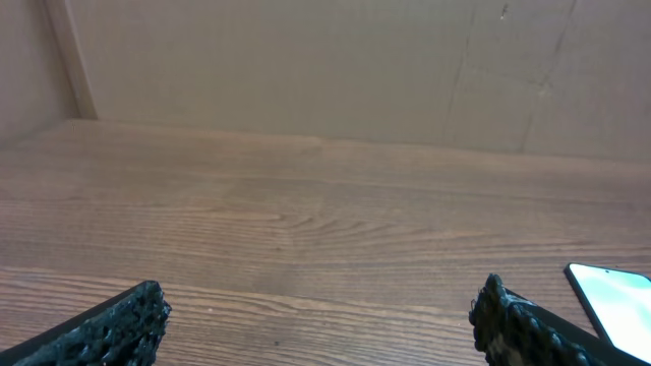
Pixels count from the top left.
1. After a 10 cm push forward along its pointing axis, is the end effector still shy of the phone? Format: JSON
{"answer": true}
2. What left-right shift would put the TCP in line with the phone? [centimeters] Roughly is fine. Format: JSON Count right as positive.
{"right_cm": 27}
